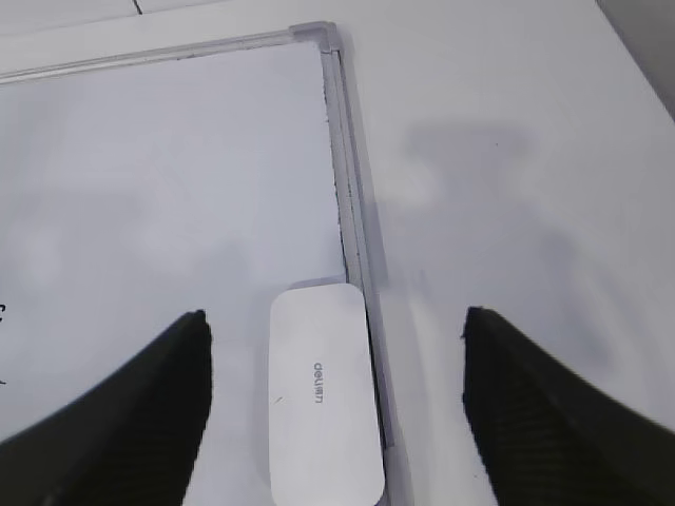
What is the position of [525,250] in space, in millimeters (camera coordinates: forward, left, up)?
(368, -132, -11)

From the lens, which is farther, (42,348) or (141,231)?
(141,231)

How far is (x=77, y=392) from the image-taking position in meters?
0.34

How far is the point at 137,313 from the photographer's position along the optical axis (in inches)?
14.56

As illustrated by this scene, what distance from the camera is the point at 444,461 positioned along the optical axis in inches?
11.89

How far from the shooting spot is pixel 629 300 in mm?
340

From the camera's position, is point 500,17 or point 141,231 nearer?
point 141,231

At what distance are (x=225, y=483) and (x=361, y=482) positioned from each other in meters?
0.09

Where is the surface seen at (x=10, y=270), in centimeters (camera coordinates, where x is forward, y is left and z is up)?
(40.4, 25.5, -2.8)

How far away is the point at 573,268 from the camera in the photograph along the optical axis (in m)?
0.36

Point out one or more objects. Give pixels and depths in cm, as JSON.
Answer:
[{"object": "white eraser", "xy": [322, 394], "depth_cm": 28.8}]

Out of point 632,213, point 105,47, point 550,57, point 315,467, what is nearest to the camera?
point 315,467

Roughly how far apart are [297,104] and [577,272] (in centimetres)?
27.0

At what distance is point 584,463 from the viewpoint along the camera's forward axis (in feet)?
0.22

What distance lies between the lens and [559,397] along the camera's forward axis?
8.1cm

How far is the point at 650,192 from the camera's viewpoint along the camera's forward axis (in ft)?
1.25

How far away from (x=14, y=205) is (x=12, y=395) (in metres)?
0.17

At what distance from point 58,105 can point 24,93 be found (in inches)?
1.96
